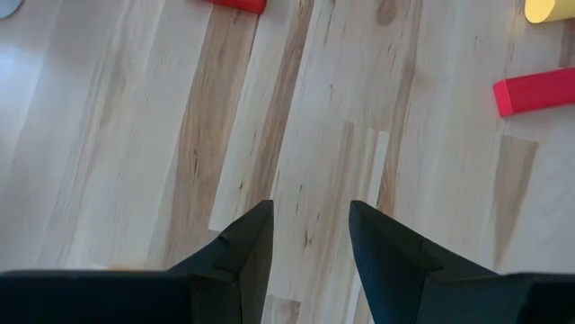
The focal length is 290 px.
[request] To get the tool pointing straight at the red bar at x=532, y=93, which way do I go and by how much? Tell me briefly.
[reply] Just 0.186 m right and 0.030 m up.
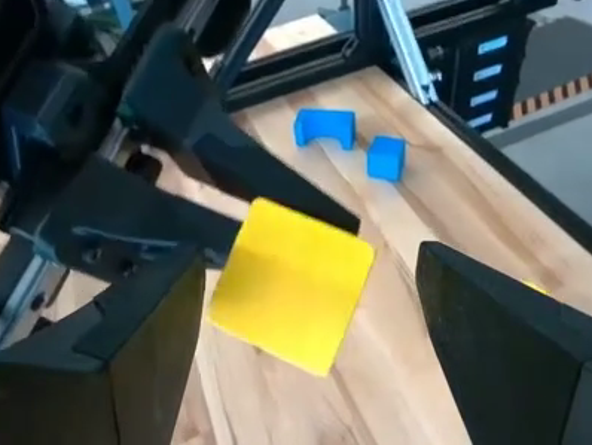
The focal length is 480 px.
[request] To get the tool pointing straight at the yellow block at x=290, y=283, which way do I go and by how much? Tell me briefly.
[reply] Just 0.007 m left and 0.000 m down.
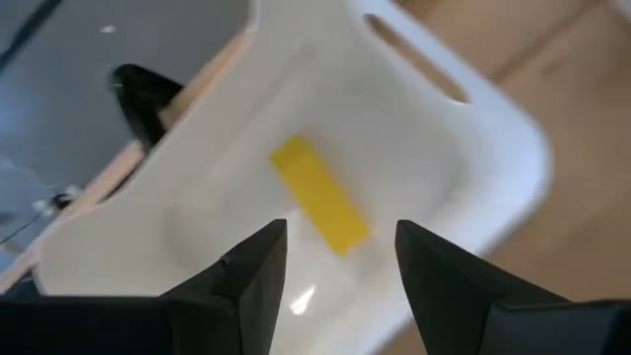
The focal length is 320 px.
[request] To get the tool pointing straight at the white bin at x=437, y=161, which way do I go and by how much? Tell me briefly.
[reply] Just 0.061 m right and 0.001 m up.
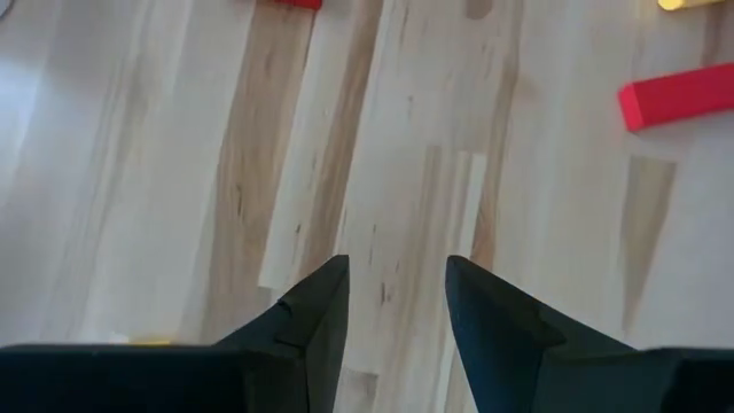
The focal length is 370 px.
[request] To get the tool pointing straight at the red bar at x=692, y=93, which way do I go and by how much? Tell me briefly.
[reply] Just 0.193 m right and 0.045 m up.
